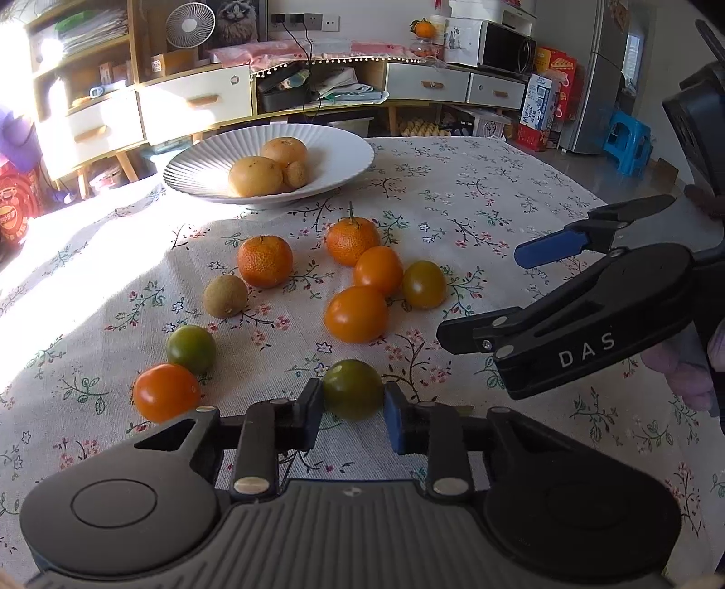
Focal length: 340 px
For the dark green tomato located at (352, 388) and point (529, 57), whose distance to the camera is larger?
Point (529, 57).
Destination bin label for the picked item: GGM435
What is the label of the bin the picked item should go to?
The picked item should go to the bin labelled GGM435.
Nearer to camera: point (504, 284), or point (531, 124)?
Point (504, 284).
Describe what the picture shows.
A gripper holds a small round green fruit over a table with a floral cloth, where orange and green fruits lie near a white plate of potato-like items, with cabinets and a microwave behind.
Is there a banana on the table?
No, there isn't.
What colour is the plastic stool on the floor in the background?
The plastic stool is blue.
